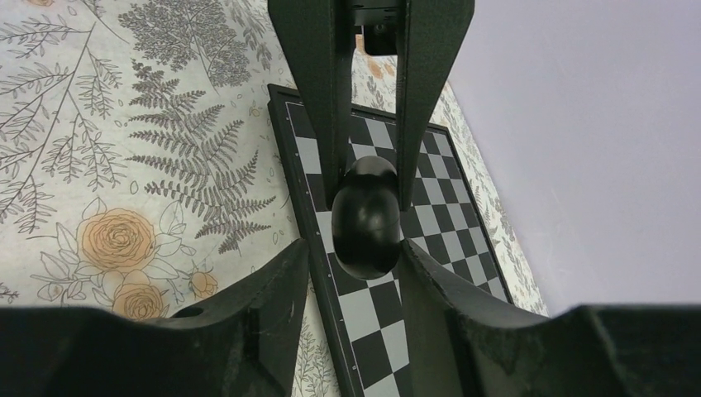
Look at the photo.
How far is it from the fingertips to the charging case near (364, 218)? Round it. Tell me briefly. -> The distance separating the charging case near (364, 218) from the fingertips is 0.03 metres.
